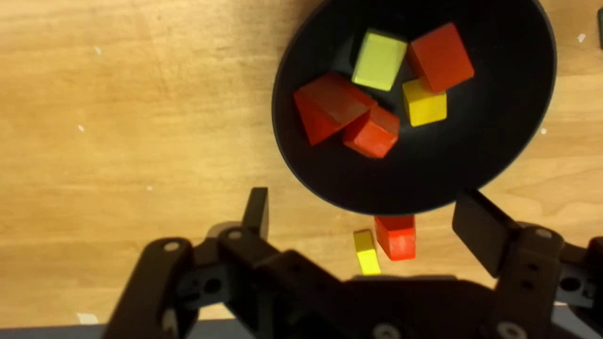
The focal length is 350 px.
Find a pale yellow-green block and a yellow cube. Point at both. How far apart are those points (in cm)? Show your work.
Pale yellow-green block: at (380, 61), depth ≈ 23.0 cm
Yellow cube: at (425, 106), depth ≈ 25.2 cm
Difference in the image plane ≈ 4.6 cm
Depth difference = 25.2 − 23.0 = 2.2 cm
Total distance = √(difference in the image plane² + depth difference²) = √(4.6² + 2.2²) = 5.1 cm
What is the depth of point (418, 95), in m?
0.251
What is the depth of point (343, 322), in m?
0.070
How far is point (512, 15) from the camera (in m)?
0.198
